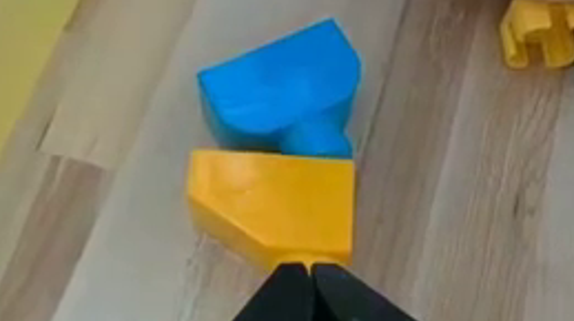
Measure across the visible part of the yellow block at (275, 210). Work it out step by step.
Real size ≈ 6.1 cm
Edge pixels: (192, 206), (353, 215)
Apparent size = √((353 - 192)² + (215 - 206)²) = 161 px
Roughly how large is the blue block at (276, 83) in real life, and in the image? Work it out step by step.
Real size ≈ 6.4 cm
Edge pixels: (198, 78), (357, 90)
Apparent size = √((357 - 198)² + (90 - 78)²) = 159 px
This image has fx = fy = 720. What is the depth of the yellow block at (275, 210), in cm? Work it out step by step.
Distance from the camera = focal length × real size / apparent size = 720 × 6.1 / 161 = 27.3 cm
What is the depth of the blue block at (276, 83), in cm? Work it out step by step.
Distance from the camera = focal length × real size / apparent size = 720 × 6.4 / 159 = 29.0 cm
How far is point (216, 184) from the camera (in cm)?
27.1
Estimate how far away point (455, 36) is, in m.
0.34
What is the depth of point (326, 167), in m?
0.27
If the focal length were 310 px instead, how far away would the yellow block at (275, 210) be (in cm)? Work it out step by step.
Distance from the camera = focal length × real size / apparent size = 310 × 6.1 / 161 = 11.7 cm
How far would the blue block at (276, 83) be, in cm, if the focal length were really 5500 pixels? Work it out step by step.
Distance from the camera = focal length × real size / apparent size = 5500 × 6.4 / 159 = 221.4 cm
